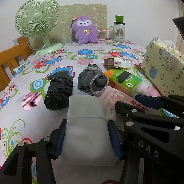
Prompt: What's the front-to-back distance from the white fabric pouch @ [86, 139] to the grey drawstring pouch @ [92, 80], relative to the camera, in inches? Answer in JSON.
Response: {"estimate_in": 2.7}

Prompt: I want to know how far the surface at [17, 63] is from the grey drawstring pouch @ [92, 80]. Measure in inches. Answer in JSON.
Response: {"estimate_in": 26.3}

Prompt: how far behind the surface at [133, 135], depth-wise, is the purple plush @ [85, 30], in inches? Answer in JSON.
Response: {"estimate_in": 14.3}

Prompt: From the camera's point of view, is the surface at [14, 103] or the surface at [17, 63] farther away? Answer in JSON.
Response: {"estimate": "surface at [17, 63]"}

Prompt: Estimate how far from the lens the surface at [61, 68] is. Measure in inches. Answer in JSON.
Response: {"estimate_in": 10.2}

